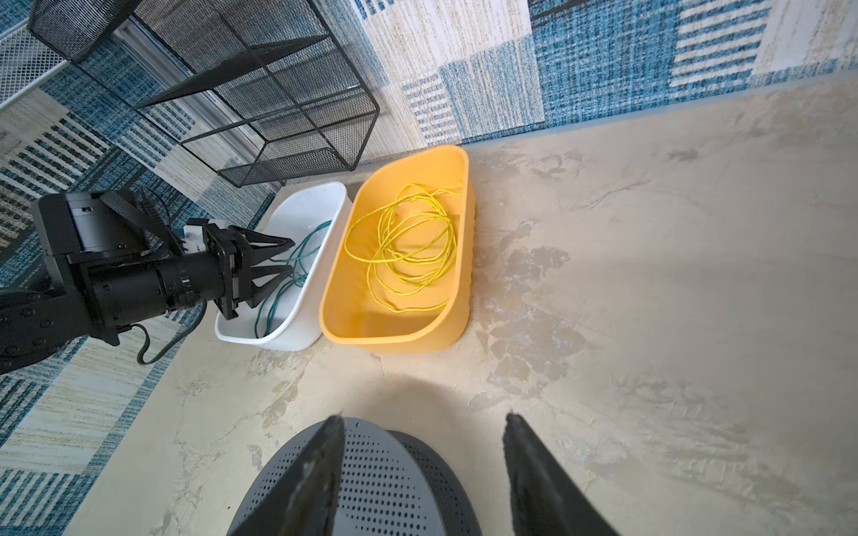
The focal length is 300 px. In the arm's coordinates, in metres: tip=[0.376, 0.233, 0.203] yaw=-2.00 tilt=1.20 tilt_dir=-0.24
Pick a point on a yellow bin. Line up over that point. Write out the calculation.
Yellow bin: pixel (394, 338)
Spot straight below the gripper: (530, 487)
Gap right in the picture ≈ -0.082 m
Gap up in the picture ≈ 0.101 m
Picture right, in the arm's axes = (cos(yaw), sin(yaw)) = (cos(-2.00), sin(-2.00)) = (-0.416, -0.909)
Picture up, in the arm's axes = (-sin(yaw), cos(yaw)) = (0.909, -0.416)
Move = gap right * picture right + gap up * picture up = -0.082 * (-0.416, -0.909) + 0.101 * (0.909, -0.416) = (0.126, 0.033) m
New position = tip + move = (0.376, 0.233) + (0.126, 0.033) = (0.502, 0.266) m
Length of the move = sqrt(0.126^2 + 0.033^2) = 0.130 m
Already lined up (within 0.02 m)? 0.130 >= 0.02, so no
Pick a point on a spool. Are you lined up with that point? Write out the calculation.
Spool: pixel (380, 474)
Spot straight below the gripper: (530, 487)
Gap right in the picture ≈ -0.090 m
Gap up in the picture ≈ 0.007 m
Picture right, in the arm's axes = (cos(yaw), sin(yaw)) = (cos(-2.00), sin(-2.00)) = (-0.416, -0.909)
Picture up, in the arm's axes = (-sin(yaw), cos(yaw)) = (0.909, -0.416)
Move = gap right * picture right + gap up * picture up = -0.090 * (-0.416, -0.909) + 0.007 * (0.909, -0.416) = (0.044, 0.079) m
New position = tip + move = (0.376, 0.233) + (0.044, 0.079) = (0.420, 0.312) m
Length of the move = sqrt(0.044^2 + 0.079^2) = 0.090 m
Lined up (within 0.02 m)? 0.090 >= 0.02, so no
